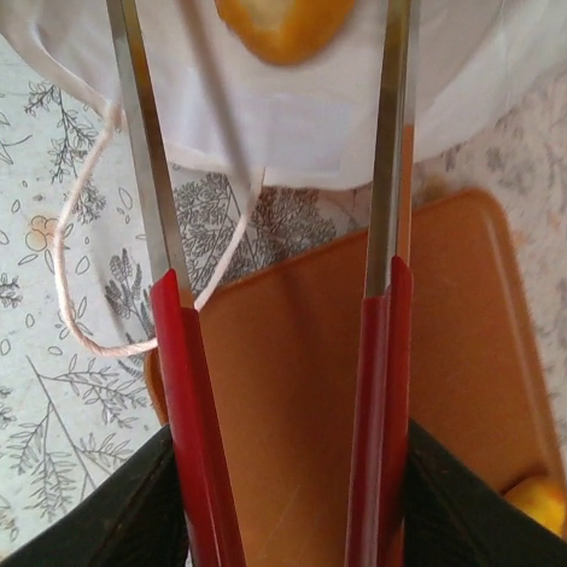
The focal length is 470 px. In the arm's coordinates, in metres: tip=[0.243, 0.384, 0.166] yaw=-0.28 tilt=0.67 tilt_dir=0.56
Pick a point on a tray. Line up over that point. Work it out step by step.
Tray: pixel (302, 385)
Going straight down, the gripper lands at: (287, 439)
Offset right in the image ≈ 0.090 m
Offset up in the image ≈ -0.025 m (measured parallel to the ground, though from here the point appears above the landing spot)
Image right, in the arm's axes = (cos(yaw), sin(yaw)) = (cos(-0.28), sin(-0.28)) = (0.961, -0.276)
Image up, in the arm's axes = (-sin(yaw), cos(yaw)) = (0.276, 0.961)
Move = offset right × image right + offset up × image up = 0.090 × (0.961, -0.276) + (-0.025) × (0.276, 0.961) = (0.080, -0.049) m
Goal = tip + move = (0.243, 0.384) + (0.080, -0.049) = (0.323, 0.335) m
Distance to move = √(0.080² + (-0.049)²) = 0.094 m
Lined up already (within 0.02 m)? 0.094 ≥ 0.02, so no
